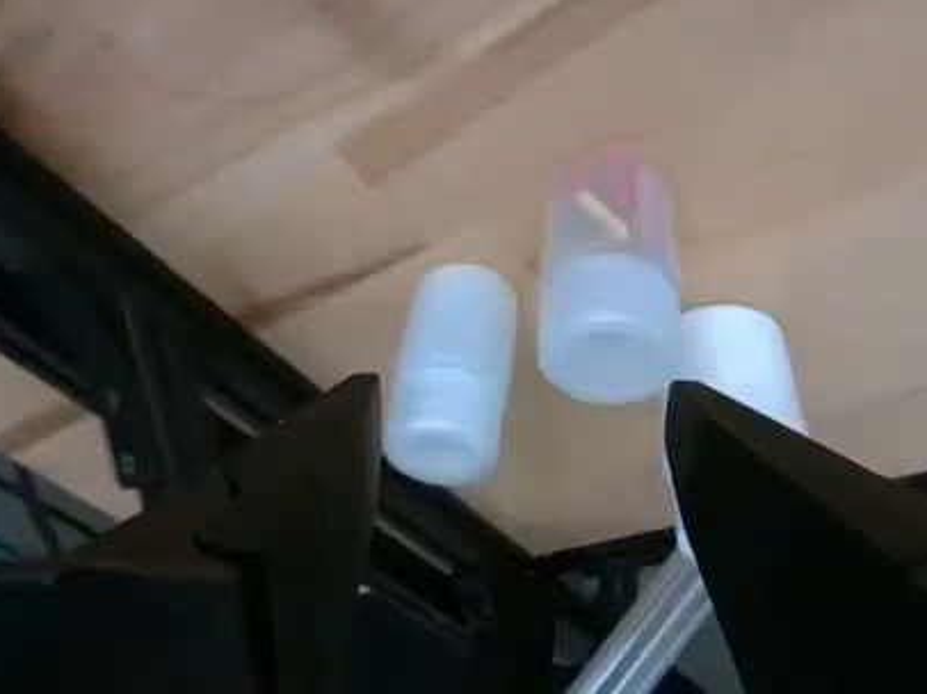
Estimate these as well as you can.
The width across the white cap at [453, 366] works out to 3.2 cm.
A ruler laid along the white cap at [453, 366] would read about 6.9 cm.
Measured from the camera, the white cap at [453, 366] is 20.6 cm away.
